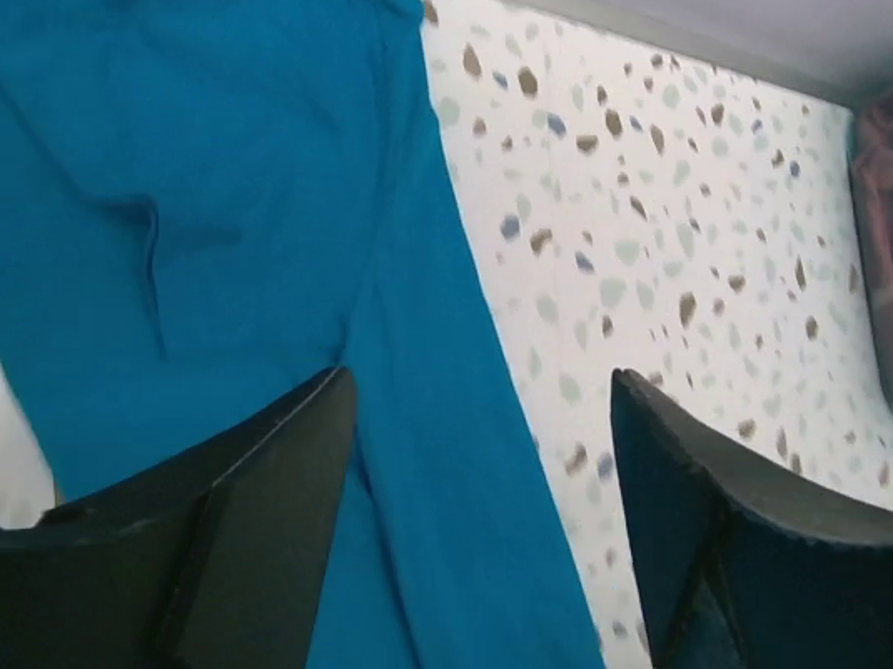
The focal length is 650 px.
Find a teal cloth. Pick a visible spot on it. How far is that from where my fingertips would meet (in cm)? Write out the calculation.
Where the fingertips would meet: pixel (480, 381), depth: about 14.8 cm
Teal cloth: pixel (214, 219), depth: about 28.8 cm
Forward = object depth - fingertip depth = 28.8 - 14.8 = 14.0 cm
Right of the fingertips: about -12.6 cm
Down from the fingertips: about -4.9 cm
Total distance = sqrt(forward^2 + right^2 + down^2) = sqrt(14.0^2 + (-12.6)^2 + (-4.9)^2) = 19.5 cm
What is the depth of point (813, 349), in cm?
49.9
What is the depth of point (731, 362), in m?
0.451
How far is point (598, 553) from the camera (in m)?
0.373
